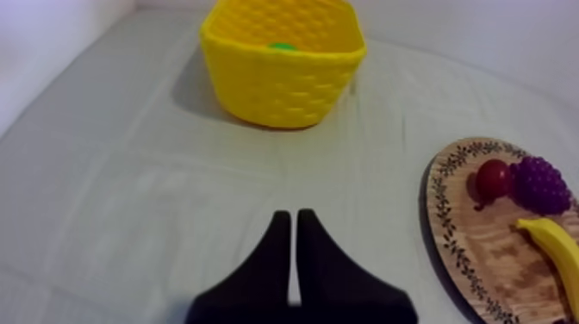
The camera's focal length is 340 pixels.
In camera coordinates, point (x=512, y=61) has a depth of 24.3 in.
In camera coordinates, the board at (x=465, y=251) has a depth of 12.5 in.
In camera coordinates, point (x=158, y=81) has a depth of 18.4 in.
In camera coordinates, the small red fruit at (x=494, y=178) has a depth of 14.0 in.
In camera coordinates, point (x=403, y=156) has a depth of 16.7 in.
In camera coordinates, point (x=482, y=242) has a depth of 13.1 in.
